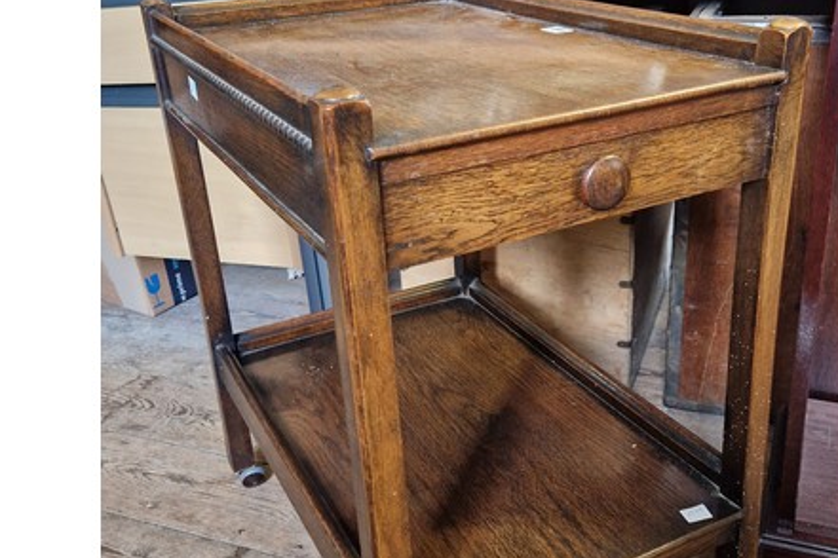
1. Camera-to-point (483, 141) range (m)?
Roughly 1.21 metres
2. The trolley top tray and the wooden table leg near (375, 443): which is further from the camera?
The trolley top tray
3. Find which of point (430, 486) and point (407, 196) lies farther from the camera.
Point (430, 486)
